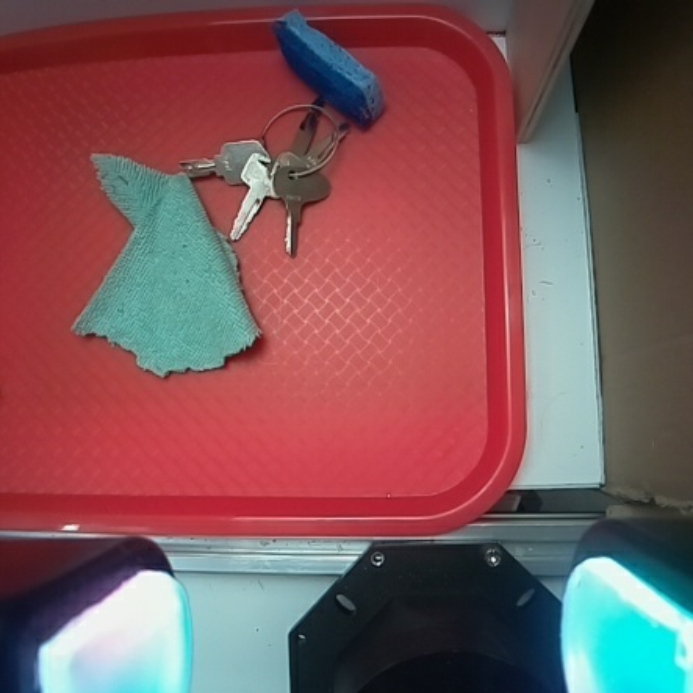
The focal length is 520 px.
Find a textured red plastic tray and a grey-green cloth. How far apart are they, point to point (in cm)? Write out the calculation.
Textured red plastic tray: at (371, 418), depth: about 30.0 cm
Grey-green cloth: at (169, 304), depth: about 30.5 cm
Gap in the image plane: about 13.7 cm
Depth gap = 30.5 - 30.0 = 0.5 cm
Total distance = sqrt(gap in the image plane^2 + depth gap^2) = sqrt(13.7^2 + 0.5^2) = 13.7 cm
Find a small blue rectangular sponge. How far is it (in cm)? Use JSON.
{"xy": [329, 69], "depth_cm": 29.0}
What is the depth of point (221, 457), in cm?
29.9
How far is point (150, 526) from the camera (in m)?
0.28
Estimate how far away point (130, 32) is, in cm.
30.9
